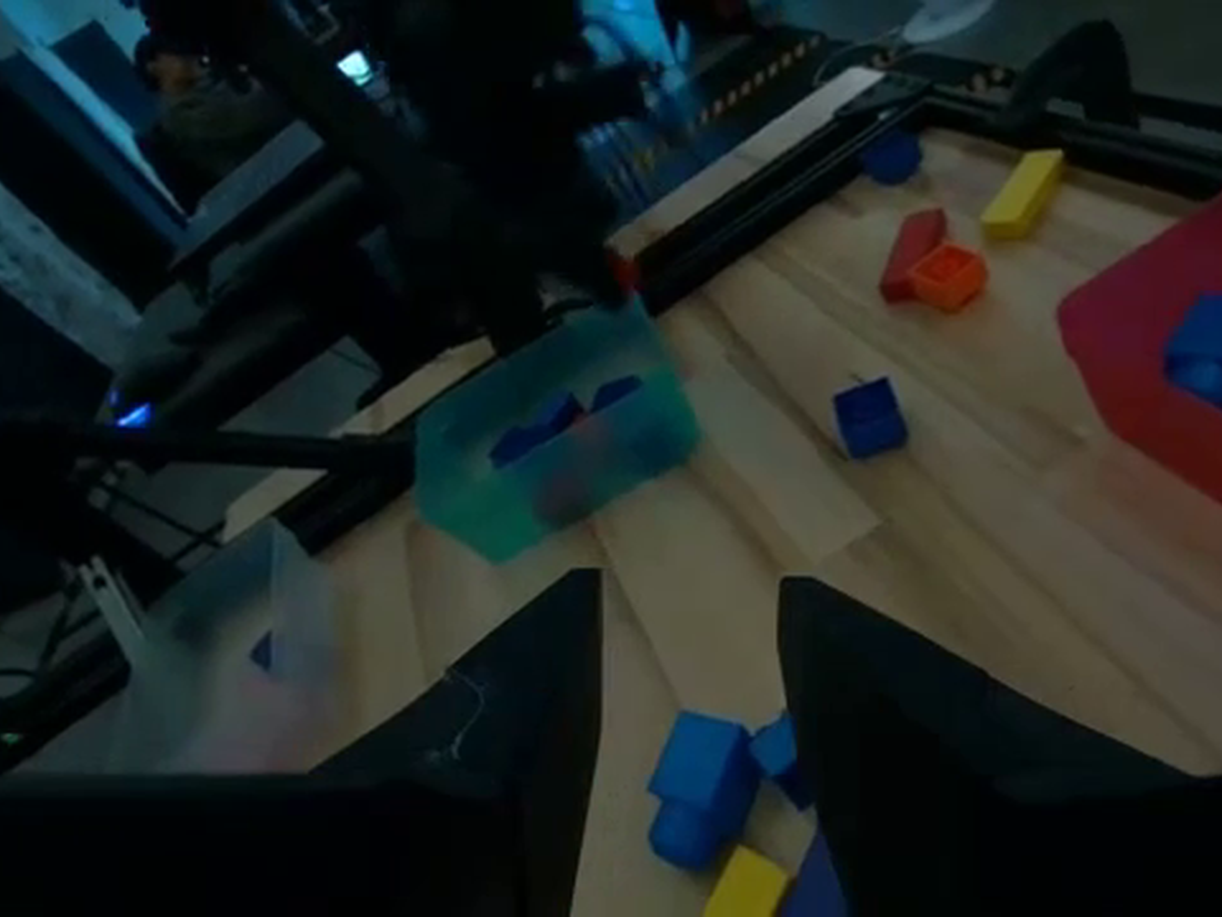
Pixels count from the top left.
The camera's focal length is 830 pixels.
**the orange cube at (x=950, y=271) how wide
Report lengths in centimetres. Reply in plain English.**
A grasp on the orange cube at (x=950, y=271) requires a jaw opening of about 4.0 centimetres.

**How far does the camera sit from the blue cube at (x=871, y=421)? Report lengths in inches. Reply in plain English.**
Along the camera's viewing axis, the blue cube at (x=871, y=421) is 17.3 inches out.

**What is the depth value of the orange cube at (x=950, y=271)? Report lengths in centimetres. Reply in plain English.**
In this image, the depth of the orange cube at (x=950, y=271) is roughly 49.1 centimetres.

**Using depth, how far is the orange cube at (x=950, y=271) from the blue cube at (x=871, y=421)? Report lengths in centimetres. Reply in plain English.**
The 3D distance between the orange cube at (x=950, y=271) and the blue cube at (x=871, y=421) comes to 12.3 centimetres.

